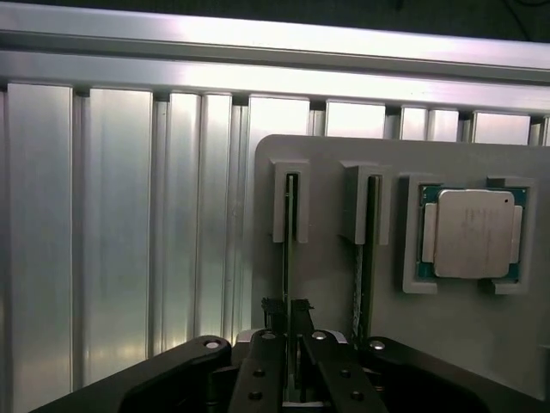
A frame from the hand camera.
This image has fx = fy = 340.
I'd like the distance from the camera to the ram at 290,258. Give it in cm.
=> Approximately 14.9 cm
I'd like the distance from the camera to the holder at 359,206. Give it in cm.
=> Approximately 15.1 cm
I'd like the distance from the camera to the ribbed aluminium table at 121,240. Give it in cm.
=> Approximately 17.6 cm
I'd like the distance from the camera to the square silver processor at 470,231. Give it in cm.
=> Approximately 16.1 cm
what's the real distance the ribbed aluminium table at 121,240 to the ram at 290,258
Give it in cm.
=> Approximately 9.1 cm
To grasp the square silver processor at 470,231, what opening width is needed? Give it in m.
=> Approximately 0.038 m
